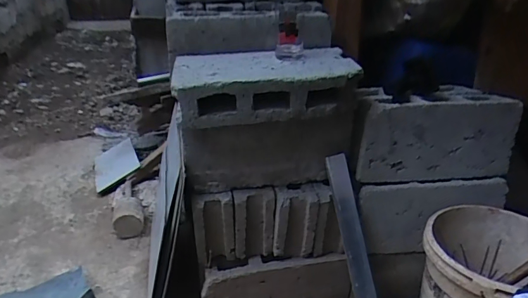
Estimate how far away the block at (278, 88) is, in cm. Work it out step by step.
Opposite edges: (171, 86), (362, 75)
Actual span ~ 43.1 cm
Apparent span = sqrt((362 - 171)**2 + (86 - 75)**2) = 191 px
Focal length ~ 400 px
Depth = focal length * actual span / apparent span = 400 * 43.1 / 191 = 90.3 cm
